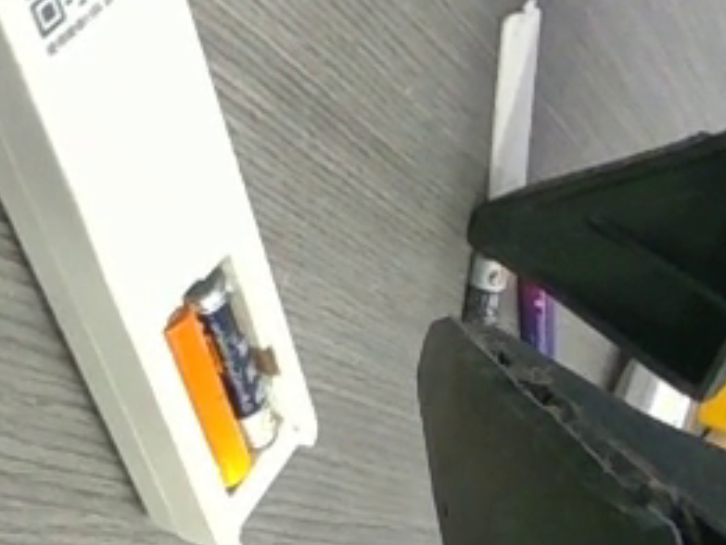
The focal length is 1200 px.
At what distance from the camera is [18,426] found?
201 mm

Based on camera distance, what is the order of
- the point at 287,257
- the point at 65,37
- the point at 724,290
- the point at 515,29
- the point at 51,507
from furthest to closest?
the point at 515,29, the point at 724,290, the point at 287,257, the point at 51,507, the point at 65,37

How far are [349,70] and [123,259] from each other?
0.343 ft

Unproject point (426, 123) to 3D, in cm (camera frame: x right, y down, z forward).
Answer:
(1.5, -3.8, 31.2)

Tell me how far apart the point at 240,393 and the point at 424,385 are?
69mm

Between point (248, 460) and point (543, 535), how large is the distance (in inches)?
4.81

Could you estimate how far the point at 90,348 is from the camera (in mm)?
199

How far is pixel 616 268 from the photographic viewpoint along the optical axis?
1.073 feet

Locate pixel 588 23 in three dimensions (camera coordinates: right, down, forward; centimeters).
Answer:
(7.0, -8.0, 39.8)

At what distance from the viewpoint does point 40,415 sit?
0.205 meters

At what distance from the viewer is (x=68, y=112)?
0.164 m

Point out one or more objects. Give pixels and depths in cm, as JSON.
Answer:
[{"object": "orange battery", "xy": [201, 393], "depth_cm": 21.2}]

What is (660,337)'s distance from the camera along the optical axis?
0.322 metres

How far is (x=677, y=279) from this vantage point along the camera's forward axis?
0.318 metres

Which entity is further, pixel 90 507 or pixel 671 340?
pixel 671 340

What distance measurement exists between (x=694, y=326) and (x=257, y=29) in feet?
0.472

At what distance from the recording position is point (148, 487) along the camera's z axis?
22.5 cm

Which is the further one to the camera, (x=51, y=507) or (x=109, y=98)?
(x=51, y=507)
